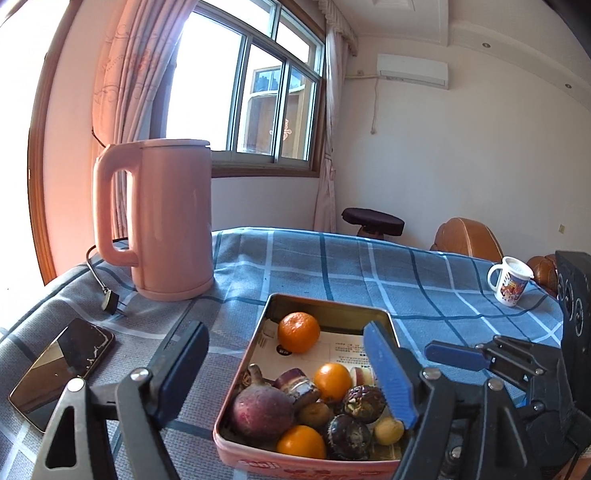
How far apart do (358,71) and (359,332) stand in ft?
9.614

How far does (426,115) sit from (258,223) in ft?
6.802

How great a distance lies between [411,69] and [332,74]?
87.9 cm

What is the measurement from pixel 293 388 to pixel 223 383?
0.074 m

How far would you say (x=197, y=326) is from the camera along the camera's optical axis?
0.102m

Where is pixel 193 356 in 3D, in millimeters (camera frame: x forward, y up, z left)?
(91, -50, 44)

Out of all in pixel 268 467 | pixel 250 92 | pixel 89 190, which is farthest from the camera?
pixel 250 92

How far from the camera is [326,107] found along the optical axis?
220.3 centimetres

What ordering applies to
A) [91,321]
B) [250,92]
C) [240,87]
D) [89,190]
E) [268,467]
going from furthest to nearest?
[250,92]
[240,87]
[89,190]
[91,321]
[268,467]

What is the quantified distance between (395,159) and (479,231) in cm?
134.5

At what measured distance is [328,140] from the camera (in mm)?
2352

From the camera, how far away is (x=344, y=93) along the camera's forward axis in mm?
2420

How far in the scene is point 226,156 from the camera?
1399mm

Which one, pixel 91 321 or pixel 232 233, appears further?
pixel 232 233

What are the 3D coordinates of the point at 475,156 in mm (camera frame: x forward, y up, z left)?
(1910, 908, -1858)

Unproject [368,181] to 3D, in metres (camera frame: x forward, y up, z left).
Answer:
(2.538, 0.644, -0.799)

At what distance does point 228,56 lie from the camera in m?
1.167

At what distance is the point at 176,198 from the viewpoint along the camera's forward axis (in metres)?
0.296

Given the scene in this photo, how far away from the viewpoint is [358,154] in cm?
252.7

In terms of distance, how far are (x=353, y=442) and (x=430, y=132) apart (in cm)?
272.4

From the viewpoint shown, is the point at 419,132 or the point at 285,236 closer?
the point at 285,236

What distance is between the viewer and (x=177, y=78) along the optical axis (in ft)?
3.082

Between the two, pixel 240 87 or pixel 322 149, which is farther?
pixel 322 149
